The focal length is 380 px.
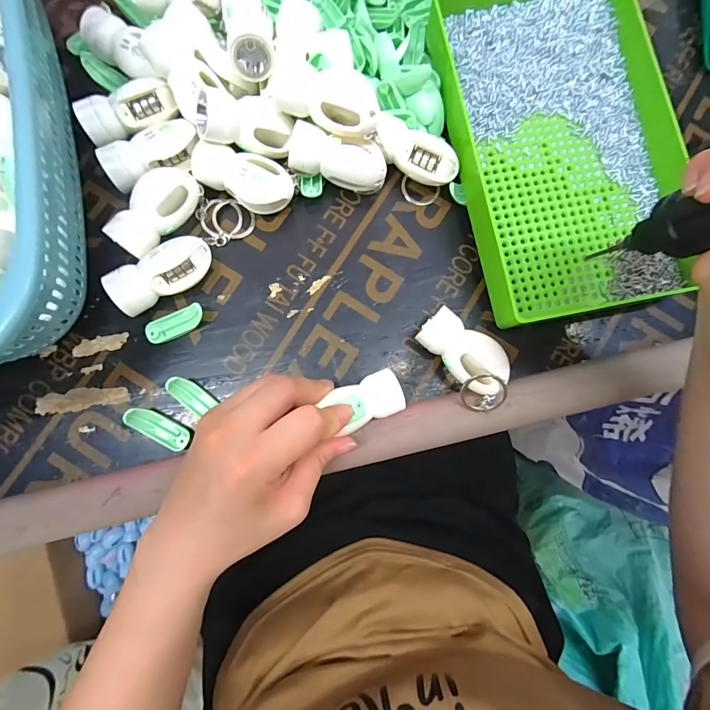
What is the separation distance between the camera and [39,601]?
0.705 m

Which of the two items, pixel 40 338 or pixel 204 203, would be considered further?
pixel 204 203

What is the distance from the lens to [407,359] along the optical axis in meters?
0.270

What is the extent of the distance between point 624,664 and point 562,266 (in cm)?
63.3

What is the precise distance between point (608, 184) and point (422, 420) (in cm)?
22.5

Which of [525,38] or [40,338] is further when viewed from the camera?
[525,38]

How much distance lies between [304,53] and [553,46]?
0.185 meters

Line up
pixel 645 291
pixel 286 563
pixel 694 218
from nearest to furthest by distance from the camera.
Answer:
1. pixel 694 218
2. pixel 645 291
3. pixel 286 563

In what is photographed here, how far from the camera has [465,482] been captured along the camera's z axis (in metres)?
0.397

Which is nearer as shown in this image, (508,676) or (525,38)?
(508,676)

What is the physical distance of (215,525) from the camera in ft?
0.627

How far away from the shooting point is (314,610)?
29.6 cm

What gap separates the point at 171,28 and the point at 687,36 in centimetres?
40.8

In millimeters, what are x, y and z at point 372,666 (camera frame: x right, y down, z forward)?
(12, 214, 259)

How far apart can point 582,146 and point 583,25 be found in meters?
0.089

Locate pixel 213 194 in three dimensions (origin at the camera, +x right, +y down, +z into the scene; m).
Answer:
(-0.102, -0.116, 0.273)

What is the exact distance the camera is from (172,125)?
259 mm

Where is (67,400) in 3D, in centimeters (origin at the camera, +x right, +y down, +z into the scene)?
(-19.3, 3.0, 25.3)

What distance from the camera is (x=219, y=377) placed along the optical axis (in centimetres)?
26.1

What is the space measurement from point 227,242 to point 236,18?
0.143 meters

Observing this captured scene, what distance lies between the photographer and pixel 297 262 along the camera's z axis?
0.275 meters

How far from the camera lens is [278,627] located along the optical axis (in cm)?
29.7

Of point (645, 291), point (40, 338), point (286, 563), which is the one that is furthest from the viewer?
point (286, 563)
